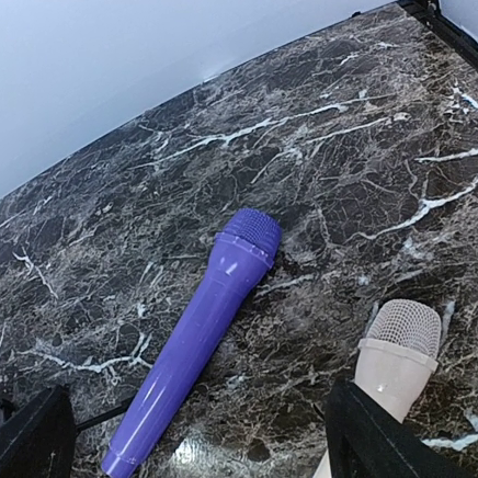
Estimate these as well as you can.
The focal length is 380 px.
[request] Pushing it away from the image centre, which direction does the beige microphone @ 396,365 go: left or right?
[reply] right
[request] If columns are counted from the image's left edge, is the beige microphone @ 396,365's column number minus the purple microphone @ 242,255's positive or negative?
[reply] positive
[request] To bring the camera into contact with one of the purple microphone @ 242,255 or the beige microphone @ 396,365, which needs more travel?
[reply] the purple microphone
